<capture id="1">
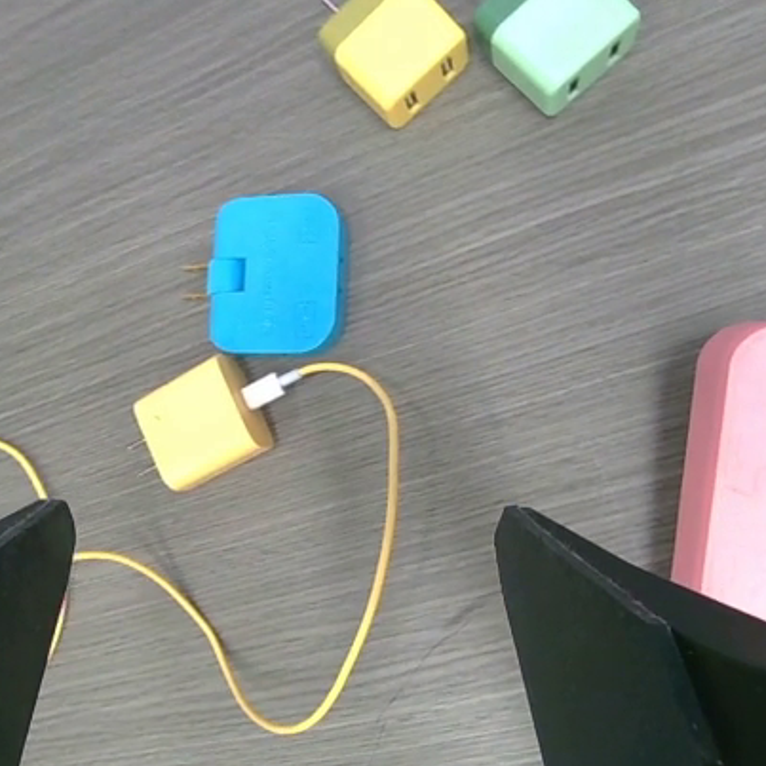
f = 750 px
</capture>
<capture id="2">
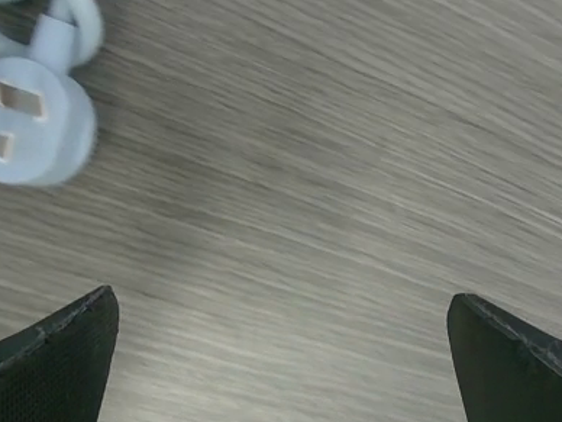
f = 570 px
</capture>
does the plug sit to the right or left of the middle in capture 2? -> Left.
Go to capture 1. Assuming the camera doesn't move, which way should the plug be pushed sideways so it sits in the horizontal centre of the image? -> Left.
